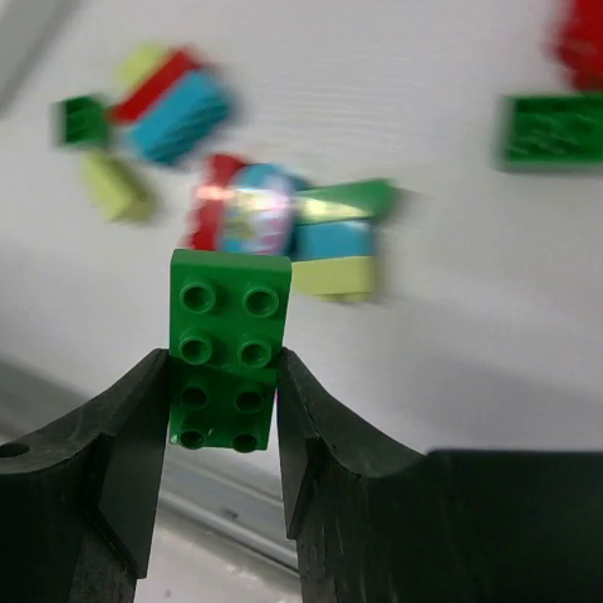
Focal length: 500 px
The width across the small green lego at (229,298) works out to 3.0 centimeters.
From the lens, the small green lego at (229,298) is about 13.0 centimeters away.
